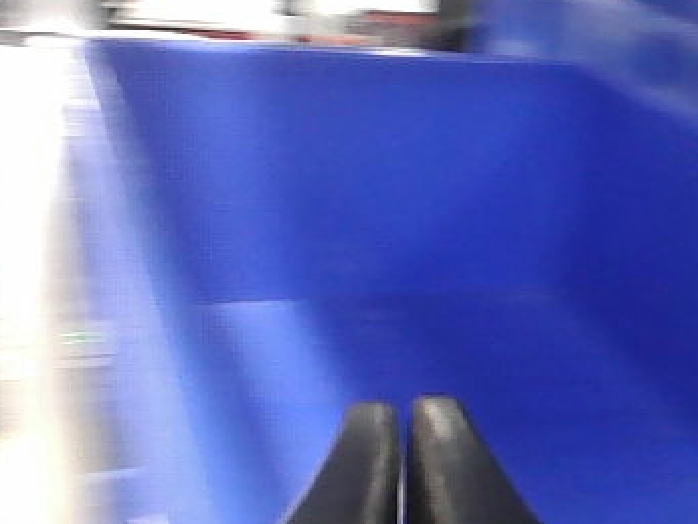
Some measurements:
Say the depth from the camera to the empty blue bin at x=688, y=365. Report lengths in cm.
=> 57.0 cm
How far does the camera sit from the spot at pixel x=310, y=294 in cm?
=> 65.8 cm
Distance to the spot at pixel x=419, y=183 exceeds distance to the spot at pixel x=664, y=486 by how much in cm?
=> 14.8 cm
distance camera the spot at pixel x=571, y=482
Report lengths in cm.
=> 50.9 cm
